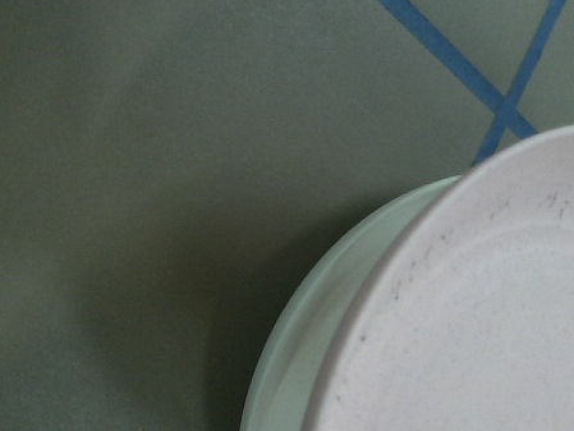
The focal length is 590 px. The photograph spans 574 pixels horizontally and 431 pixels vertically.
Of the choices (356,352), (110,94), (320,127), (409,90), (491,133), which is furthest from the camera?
(491,133)

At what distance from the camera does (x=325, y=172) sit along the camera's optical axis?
0.249m

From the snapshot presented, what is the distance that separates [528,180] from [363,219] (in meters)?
0.081

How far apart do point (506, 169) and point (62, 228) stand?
0.472ft

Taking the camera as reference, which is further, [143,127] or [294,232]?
[294,232]

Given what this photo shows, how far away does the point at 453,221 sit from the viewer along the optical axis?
0.617 feet

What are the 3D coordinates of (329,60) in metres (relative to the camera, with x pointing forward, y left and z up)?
(0.243, -0.017, 0.062)

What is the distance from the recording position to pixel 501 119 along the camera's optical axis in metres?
0.301

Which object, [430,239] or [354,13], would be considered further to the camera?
[354,13]

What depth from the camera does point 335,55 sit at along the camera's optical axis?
0.244m

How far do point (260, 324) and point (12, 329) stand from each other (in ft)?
0.314

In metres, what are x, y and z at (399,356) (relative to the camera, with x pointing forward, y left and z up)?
(0.193, -0.036, -0.045)

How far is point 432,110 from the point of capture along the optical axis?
0.905 ft

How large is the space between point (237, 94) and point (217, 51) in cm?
1.7

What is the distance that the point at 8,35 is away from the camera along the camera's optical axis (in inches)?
7.10

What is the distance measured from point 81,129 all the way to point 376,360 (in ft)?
0.401

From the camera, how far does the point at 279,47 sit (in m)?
0.230

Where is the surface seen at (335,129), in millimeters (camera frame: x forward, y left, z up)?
(249, -20, 35)

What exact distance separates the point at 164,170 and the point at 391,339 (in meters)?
0.098

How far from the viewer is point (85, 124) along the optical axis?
7.72 inches

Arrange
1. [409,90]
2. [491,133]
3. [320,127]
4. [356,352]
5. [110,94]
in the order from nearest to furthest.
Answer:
[356,352] < [110,94] < [320,127] < [409,90] < [491,133]

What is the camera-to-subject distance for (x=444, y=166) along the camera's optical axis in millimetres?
285

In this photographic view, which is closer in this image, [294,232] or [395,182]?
[294,232]
